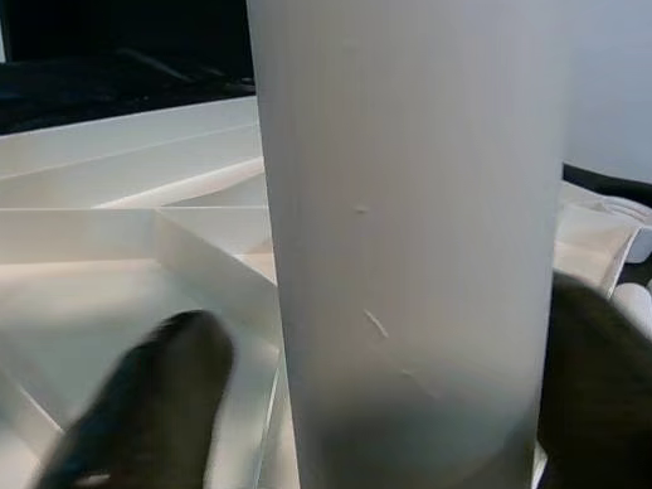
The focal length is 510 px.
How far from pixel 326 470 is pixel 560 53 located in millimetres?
67

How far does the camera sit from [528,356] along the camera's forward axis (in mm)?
72

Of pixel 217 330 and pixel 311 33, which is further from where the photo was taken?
pixel 217 330

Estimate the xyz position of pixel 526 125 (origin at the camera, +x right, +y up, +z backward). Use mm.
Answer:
(25, 15, -64)

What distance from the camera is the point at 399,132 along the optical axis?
0.061 meters

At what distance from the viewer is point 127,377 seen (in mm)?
72

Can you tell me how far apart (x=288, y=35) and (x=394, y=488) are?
0.063 m

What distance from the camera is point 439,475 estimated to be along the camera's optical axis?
7.2cm

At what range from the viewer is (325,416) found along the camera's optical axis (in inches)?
2.96

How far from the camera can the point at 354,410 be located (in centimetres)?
7.2

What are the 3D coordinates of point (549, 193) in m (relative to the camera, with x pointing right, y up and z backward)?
(0.029, 0.007, -0.069)

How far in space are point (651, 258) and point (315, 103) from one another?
0.488m

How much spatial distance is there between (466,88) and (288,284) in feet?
0.112

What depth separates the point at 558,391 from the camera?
7.1cm

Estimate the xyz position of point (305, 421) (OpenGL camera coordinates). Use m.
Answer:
(-0.004, -0.028, -0.081)

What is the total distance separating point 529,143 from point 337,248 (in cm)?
2.7

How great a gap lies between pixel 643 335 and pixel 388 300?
0.121ft

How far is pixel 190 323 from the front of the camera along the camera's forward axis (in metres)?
0.088

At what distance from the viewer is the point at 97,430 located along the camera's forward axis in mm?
62

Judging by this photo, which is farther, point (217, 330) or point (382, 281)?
point (217, 330)
